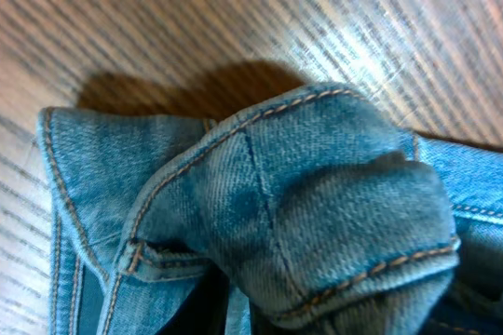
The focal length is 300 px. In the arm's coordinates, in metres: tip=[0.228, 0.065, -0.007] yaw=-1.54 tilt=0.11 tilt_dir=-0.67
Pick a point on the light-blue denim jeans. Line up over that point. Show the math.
Light-blue denim jeans: pixel (290, 220)
Where the gripper would land: (236, 259)
Error right in the picture ≈ 0.010 m
Error up in the picture ≈ 0.032 m
Picture right, in the arm's axes = (cos(yaw), sin(yaw)) = (cos(-1.54), sin(-1.54)) = (0.031, -1.000)
Picture up, in the arm's axes = (-sin(yaw), cos(yaw)) = (1.000, 0.031)
Move = error right * picture right + error up * picture up = 0.010 * (0.031, -1.000) + 0.032 * (1.000, 0.031) = (0.032, -0.009) m
New position = tip + move = (0.228, 0.065) + (0.032, -0.009) = (0.260, 0.056) m
Distance to move = sqrt(0.032^2 + (-0.009)^2) = 0.033 m
Lined up before moving (within 0.02 m)? 0.033 >= 0.02, so no
